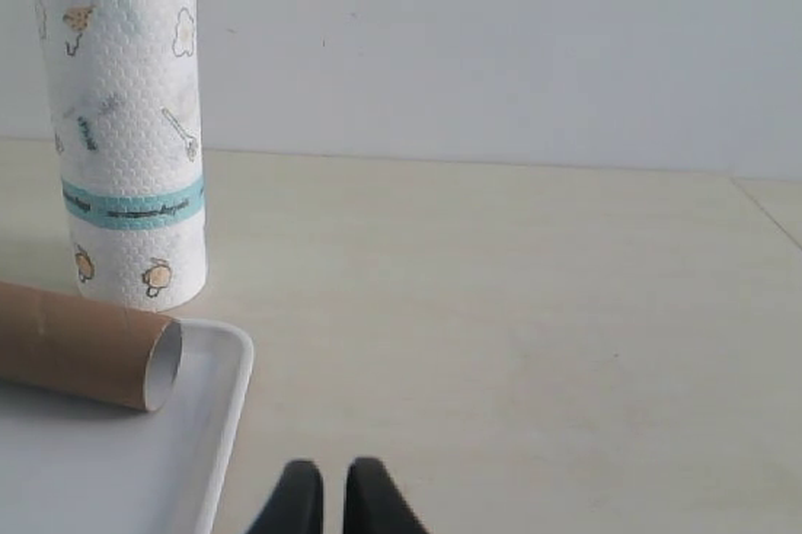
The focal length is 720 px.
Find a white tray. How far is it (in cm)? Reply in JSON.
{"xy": [38, 508], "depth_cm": 32.3}
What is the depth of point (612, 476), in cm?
35.4
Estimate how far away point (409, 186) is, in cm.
62.5
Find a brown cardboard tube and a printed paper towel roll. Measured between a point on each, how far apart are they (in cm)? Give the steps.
Brown cardboard tube: at (73, 345), depth ≈ 35.4 cm
Printed paper towel roll: at (121, 57), depth ≈ 36.3 cm
Offset across the image ≈ 14.6 cm
Depth offset = 36.3 - 35.4 = 0.9 cm
Distance = √(offset across the image² + depth offset²) = √(14.6² + 0.9²) = 14.6 cm
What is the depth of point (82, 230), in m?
0.42
